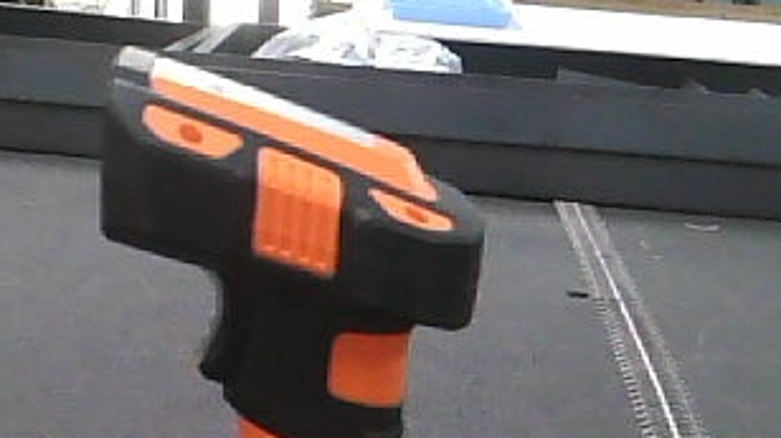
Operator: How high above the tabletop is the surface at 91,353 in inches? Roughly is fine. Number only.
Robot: 0
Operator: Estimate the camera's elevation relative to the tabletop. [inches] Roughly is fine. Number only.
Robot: 9
